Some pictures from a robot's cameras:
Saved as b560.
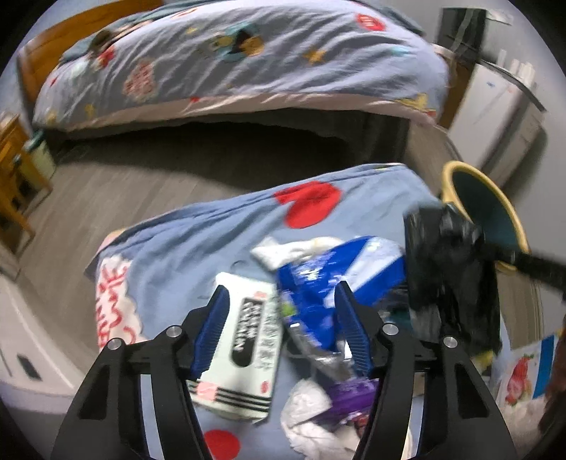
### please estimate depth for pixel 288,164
672 millimeters

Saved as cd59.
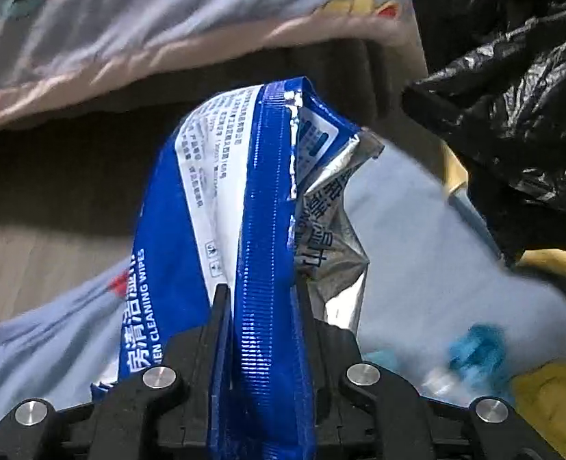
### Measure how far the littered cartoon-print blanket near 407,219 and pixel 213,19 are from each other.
270 millimeters

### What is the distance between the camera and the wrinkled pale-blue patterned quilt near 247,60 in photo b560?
387 millimeters

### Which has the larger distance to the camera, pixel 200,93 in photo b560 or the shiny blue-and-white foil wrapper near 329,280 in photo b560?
pixel 200,93 in photo b560

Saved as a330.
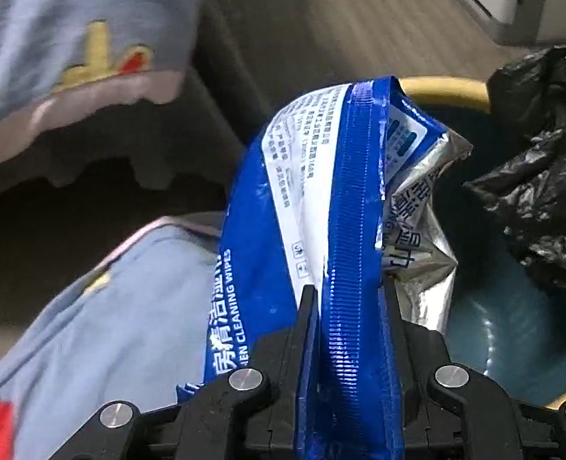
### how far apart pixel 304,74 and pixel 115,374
626 millimeters

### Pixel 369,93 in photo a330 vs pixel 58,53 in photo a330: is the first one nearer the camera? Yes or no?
yes

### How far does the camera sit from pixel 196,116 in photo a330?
425 millimeters

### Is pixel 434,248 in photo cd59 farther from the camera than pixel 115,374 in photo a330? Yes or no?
yes

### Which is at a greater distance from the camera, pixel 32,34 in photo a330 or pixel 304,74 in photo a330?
pixel 304,74 in photo a330

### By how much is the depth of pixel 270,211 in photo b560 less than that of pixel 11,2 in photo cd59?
156 millimeters

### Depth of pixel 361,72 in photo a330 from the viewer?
709 millimeters

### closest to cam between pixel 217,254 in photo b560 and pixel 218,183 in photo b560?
pixel 217,254 in photo b560

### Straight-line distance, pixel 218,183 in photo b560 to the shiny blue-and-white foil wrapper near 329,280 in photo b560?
540 millimeters

